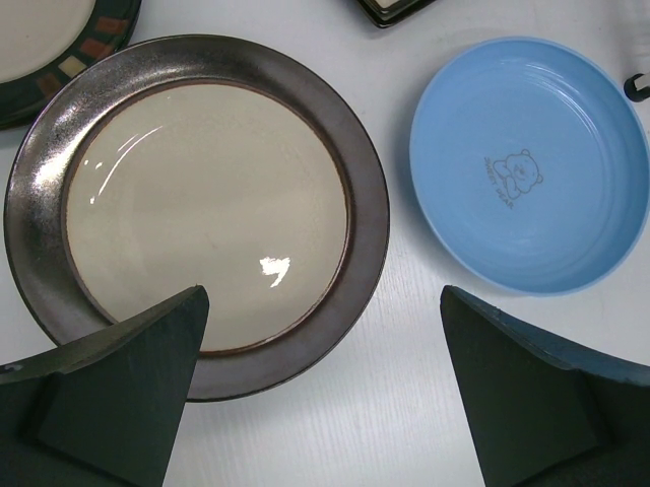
<question>To approach the brown-rimmed plate at (x=186, y=134), should a gripper at the image's centre head right or left in the picture?</question>
<answer>Left.</answer>
<question>Would cropping away the right half of this picture keep the blue plate at (x=531, y=175) in view?</question>
<answer>No.</answer>
